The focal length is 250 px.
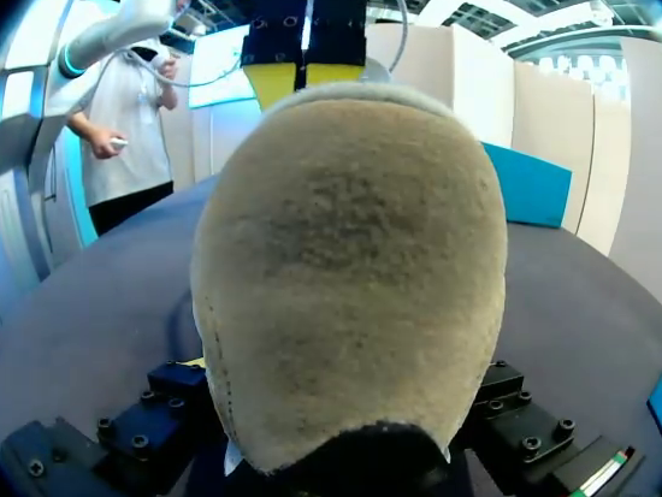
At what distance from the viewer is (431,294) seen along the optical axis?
0.148 ft

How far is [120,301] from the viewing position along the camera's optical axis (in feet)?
0.547

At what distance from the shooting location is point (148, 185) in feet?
2.472

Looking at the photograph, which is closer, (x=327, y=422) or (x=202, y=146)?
(x=327, y=422)

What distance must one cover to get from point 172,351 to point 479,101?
6.886 feet

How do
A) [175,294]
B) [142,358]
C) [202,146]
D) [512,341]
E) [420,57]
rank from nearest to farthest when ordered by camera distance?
1. [142,358]
2. [512,341]
3. [175,294]
4. [420,57]
5. [202,146]

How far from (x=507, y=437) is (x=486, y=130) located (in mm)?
2128

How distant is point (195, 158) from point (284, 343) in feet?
7.305

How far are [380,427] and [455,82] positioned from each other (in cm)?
190.3

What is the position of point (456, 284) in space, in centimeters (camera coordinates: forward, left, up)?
(4.6, -2.5, -0.7)

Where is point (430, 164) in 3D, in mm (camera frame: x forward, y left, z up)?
(44, -19, 16)

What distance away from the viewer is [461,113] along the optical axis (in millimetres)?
1415

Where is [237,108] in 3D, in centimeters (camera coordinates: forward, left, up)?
(162.7, 70.9, 106.4)

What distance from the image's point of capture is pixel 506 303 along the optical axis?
183 millimetres

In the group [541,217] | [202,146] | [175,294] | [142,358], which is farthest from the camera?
[202,146]

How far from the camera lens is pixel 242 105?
1.614 meters

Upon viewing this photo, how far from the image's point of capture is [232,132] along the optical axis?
5.604ft

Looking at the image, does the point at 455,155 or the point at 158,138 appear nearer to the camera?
the point at 455,155

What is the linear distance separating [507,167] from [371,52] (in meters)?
1.749

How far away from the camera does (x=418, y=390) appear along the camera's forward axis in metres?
0.043

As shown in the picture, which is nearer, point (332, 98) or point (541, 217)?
point (332, 98)

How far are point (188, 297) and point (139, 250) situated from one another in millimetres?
154

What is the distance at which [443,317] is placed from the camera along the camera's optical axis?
0.149ft
